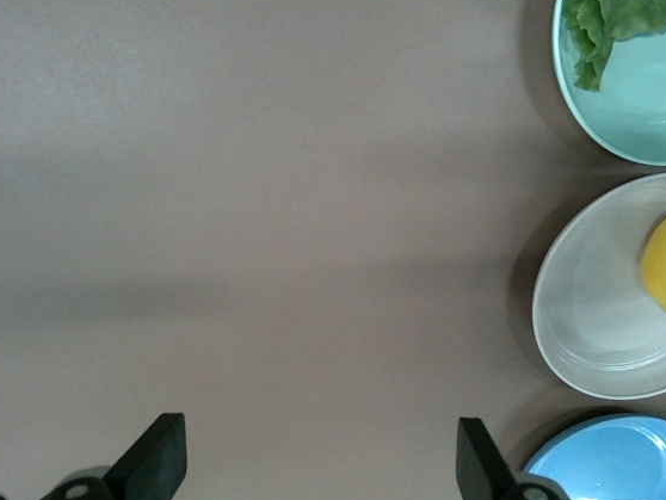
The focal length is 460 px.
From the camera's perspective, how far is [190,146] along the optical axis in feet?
1.108

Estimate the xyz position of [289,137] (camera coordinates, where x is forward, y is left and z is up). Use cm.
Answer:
(33.9, 3.1, 8.1)

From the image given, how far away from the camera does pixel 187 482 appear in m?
0.423

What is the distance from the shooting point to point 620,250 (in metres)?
0.371

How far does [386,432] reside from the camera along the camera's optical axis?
0.417 meters

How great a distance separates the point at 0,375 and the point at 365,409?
12.00 inches

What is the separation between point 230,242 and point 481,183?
0.199 m

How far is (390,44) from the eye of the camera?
32.4cm

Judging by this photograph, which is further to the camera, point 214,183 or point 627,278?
point 627,278

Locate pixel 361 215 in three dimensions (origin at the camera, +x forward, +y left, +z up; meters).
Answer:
(0.358, -0.022, 0.026)

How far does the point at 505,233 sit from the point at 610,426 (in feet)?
0.726

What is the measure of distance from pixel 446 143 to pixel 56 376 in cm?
36.6

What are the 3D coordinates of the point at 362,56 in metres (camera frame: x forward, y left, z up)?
(0.325, -0.021, 0.135)

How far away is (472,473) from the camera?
0.128 meters

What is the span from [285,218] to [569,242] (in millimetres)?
227

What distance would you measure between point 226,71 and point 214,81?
0.036ft

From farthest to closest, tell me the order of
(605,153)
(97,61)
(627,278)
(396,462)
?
(396,462) → (627,278) → (605,153) → (97,61)

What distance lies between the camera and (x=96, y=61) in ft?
1.047

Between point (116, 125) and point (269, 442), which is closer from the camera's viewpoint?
point (116, 125)

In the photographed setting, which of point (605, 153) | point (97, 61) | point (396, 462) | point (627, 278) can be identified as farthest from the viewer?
point (396, 462)

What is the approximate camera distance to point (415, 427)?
41.7cm

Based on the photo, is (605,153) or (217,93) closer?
(217,93)

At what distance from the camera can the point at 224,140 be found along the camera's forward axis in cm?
33.8
